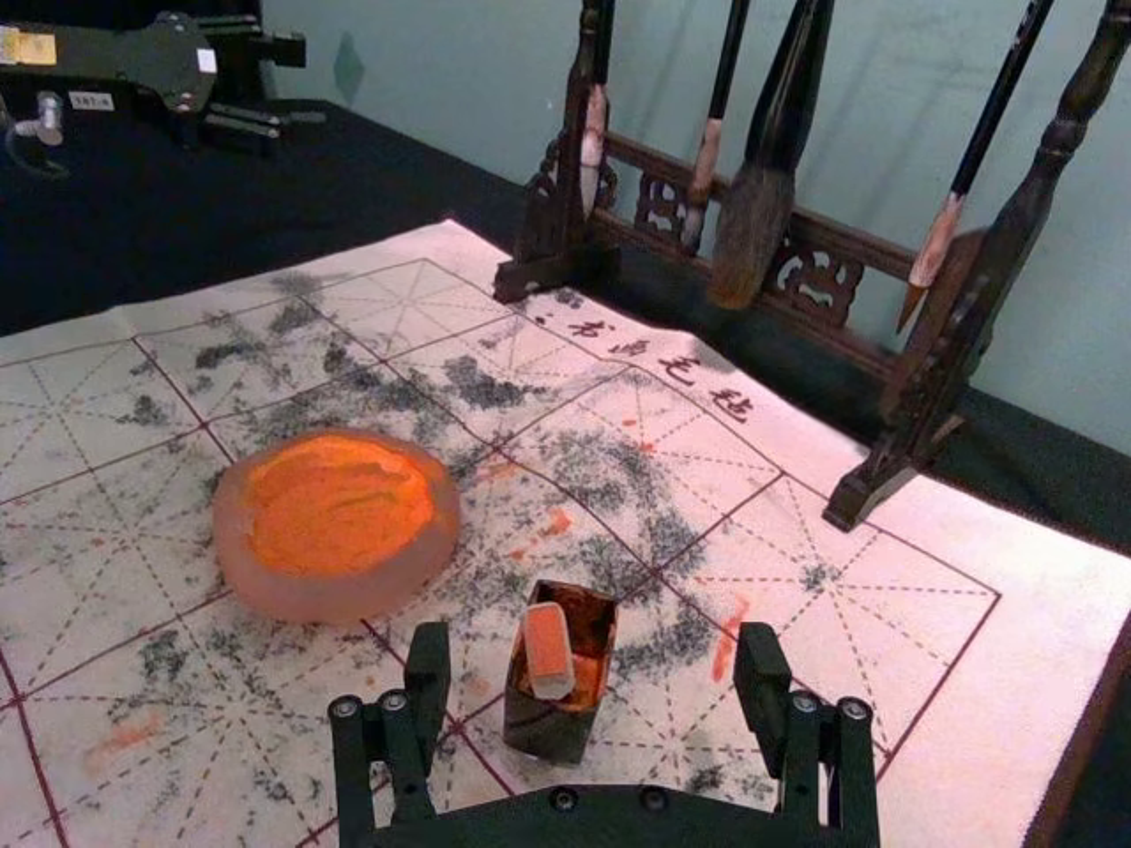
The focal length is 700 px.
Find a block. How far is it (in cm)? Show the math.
Position in the image: (550, 659)
Edge pixels: (541, 602), (555, 702)
Apparent size = √((555 − 541)² + (702 − 602)²) = 101 px
Real size ≈ 2.5 cm
Distance from the camera = focal length × real size ÷ apparent size = 700 × 2.5 ÷ 101 = 17.3 cm
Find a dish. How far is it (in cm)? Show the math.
Position in the image: (320, 596)
Edge pixels: (214, 526), (460, 526)
Apparent size = 460 − 214 = 246 px
Real size ≈ 9.3 cm
Distance from the camera = focal length × real size ÷ apparent size = 700 × 9.3 ÷ 246 = 26.5 cm
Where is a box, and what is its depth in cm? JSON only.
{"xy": [562, 728], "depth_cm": 19.5}
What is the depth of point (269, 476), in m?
0.287
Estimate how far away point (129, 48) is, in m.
0.353
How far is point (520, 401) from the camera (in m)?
0.363
